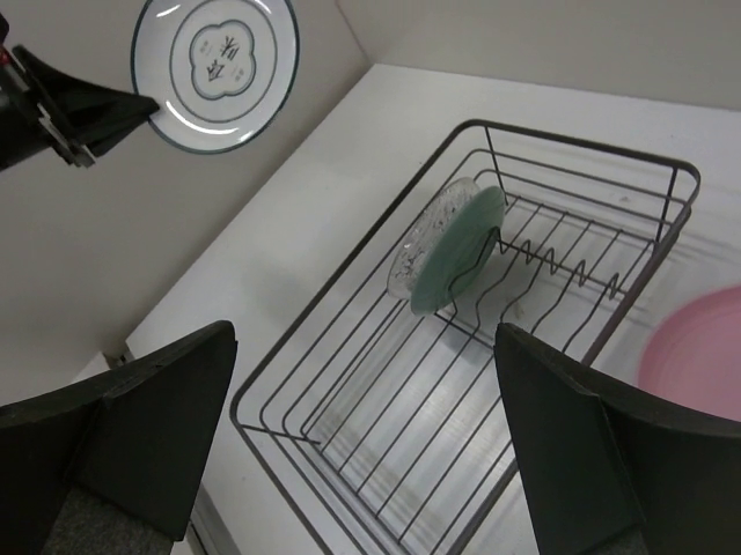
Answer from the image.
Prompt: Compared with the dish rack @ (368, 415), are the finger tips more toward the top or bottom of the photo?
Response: top

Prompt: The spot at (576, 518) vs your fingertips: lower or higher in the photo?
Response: lower

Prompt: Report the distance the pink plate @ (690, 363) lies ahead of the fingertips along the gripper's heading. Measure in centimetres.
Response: 10.5

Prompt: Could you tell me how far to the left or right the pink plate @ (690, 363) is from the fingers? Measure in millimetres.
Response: right 263

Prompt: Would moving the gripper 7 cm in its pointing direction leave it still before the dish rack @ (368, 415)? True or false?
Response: true

